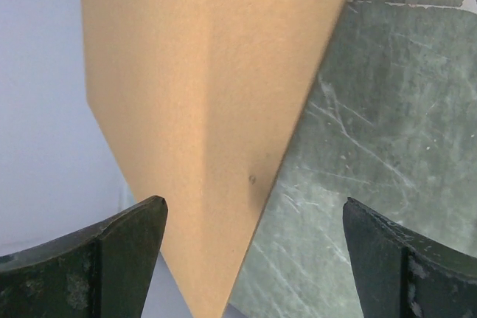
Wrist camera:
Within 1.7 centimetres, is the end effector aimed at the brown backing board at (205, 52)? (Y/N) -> N
